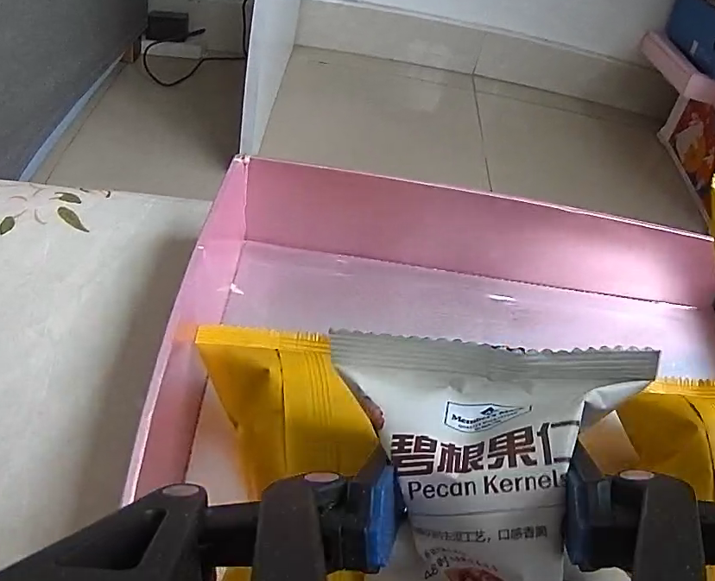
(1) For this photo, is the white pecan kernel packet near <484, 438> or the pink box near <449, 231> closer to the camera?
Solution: The white pecan kernel packet
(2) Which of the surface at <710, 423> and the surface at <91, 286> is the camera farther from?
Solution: The surface at <91, 286>
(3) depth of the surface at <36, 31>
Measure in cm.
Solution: 59.7 centimetres
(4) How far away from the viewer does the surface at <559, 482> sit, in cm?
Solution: 11.6 centimetres
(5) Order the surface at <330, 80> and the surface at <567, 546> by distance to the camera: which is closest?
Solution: The surface at <567, 546>
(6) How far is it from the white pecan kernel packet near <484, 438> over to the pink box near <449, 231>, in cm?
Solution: 15.0 centimetres
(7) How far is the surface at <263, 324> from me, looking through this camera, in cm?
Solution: 24.5 centimetres
